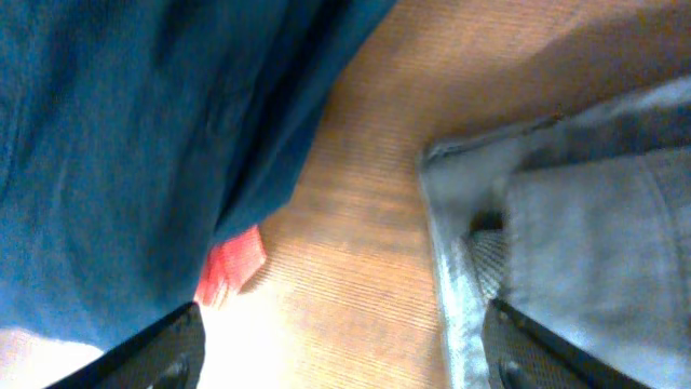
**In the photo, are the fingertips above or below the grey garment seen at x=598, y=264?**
below

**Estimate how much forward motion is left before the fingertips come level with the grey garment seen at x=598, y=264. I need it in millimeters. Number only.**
21

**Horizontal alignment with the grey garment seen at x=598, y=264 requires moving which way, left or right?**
right

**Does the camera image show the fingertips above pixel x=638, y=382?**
yes

